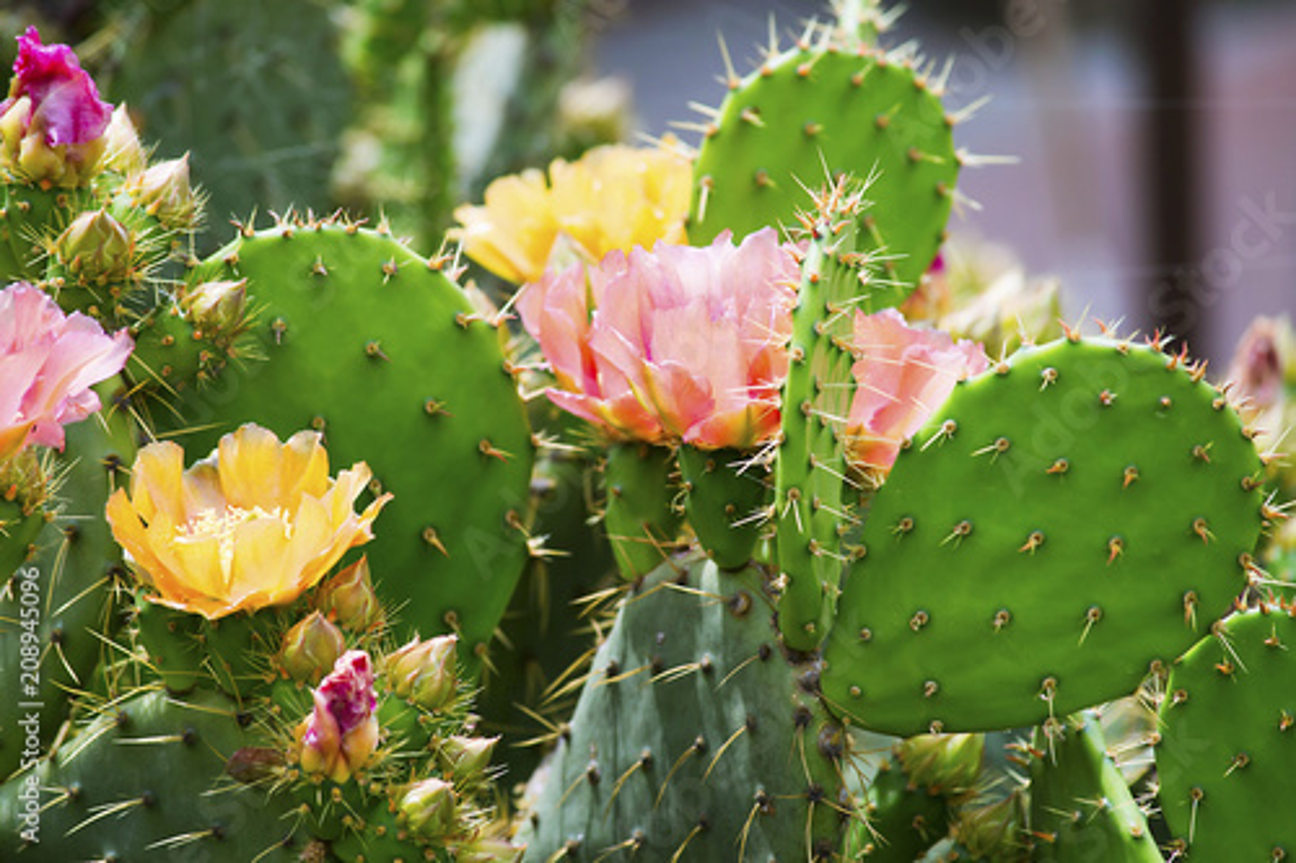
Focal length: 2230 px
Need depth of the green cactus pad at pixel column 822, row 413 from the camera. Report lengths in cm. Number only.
56.8
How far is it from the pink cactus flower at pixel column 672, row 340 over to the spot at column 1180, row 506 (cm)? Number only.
13.8
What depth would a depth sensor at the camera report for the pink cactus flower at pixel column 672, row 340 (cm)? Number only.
58.3
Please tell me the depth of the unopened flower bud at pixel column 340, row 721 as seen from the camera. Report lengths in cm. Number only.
52.8
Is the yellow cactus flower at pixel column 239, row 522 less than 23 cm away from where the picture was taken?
no
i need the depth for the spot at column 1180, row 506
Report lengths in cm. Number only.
57.5
